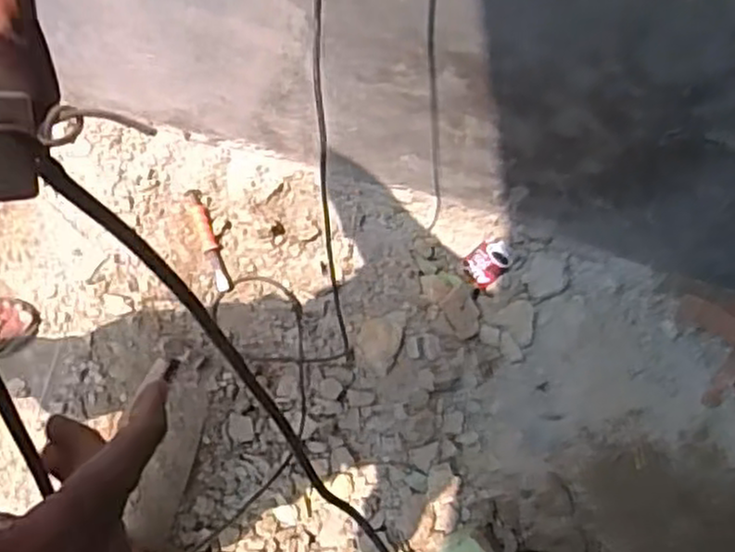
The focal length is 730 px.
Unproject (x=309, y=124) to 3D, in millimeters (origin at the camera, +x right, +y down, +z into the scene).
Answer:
(-97, -247, 1229)

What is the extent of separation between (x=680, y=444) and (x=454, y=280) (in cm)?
50.5

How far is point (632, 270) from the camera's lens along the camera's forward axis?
1.412m

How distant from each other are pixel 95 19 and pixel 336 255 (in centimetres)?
57.2

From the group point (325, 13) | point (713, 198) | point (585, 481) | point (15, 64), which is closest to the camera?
point (15, 64)

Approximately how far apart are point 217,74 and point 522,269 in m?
0.649

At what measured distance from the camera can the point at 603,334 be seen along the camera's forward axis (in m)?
1.379

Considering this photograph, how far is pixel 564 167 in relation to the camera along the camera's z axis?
1145 millimetres

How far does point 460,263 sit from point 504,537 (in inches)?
20.36

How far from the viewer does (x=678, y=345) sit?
136.9cm

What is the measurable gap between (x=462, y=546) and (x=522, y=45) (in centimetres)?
85.9

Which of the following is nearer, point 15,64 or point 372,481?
point 15,64

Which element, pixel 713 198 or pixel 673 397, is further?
pixel 673 397

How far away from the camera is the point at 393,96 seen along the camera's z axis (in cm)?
109.7

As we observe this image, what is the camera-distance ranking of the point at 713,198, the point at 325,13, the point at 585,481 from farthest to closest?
the point at 585,481
the point at 713,198
the point at 325,13

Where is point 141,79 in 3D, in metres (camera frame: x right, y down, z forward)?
(-0.374, -0.323, 1.223)

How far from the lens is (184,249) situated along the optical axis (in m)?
1.372

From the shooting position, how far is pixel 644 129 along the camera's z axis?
1.002 metres

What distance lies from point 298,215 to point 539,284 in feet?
1.537

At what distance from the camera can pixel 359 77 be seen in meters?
1.066

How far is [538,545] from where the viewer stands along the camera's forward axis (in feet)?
4.299

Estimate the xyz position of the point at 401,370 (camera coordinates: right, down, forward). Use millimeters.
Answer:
(63, 175, 1351)

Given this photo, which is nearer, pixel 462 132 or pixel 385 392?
pixel 462 132
